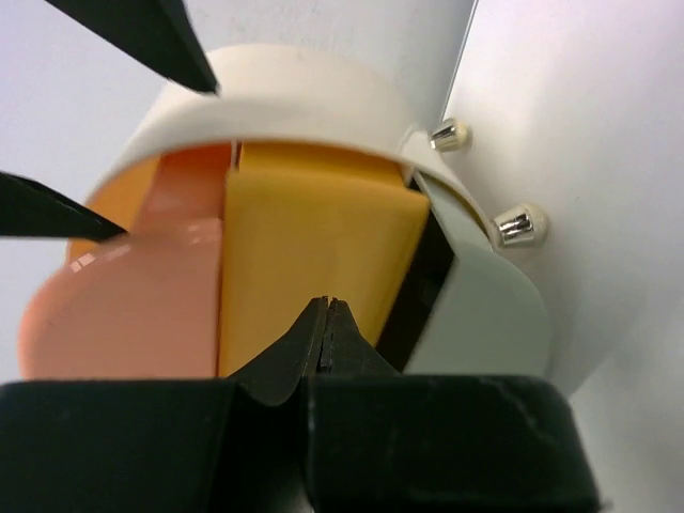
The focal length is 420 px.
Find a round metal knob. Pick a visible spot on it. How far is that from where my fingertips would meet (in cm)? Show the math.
Where the fingertips would meet: pixel (327, 309), depth ≈ 14.9 cm
Round metal knob: pixel (452, 134), depth ≈ 33.1 cm
Ahead = object depth - fingertip depth = 33.1 - 14.9 = 18.2 cm
Right of the fingertips ≈ 9.1 cm
Down from the fingertips ≈ -11.6 cm
Distance = √(ahead² + right² + down²) = √(18.2² + 9.1² + (-11.6)²) = 23.4 cm
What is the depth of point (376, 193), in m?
0.164
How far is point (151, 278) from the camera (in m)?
0.152
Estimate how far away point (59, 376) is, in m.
0.167
